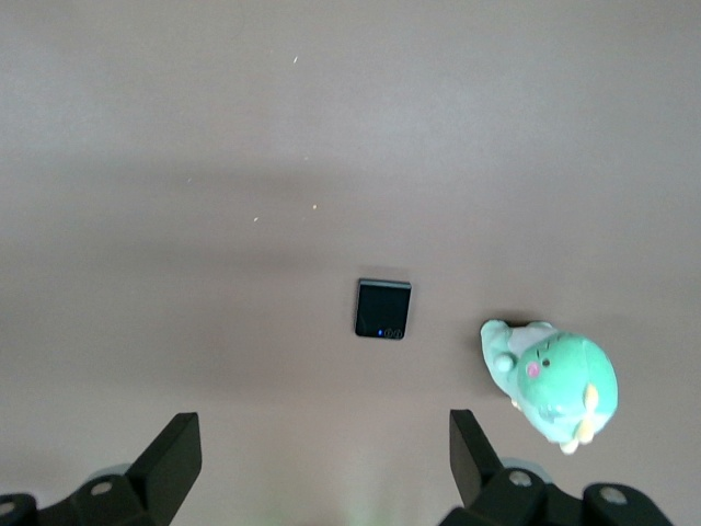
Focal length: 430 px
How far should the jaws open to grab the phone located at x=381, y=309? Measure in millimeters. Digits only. 72
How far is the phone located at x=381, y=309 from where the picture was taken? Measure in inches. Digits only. 23.3
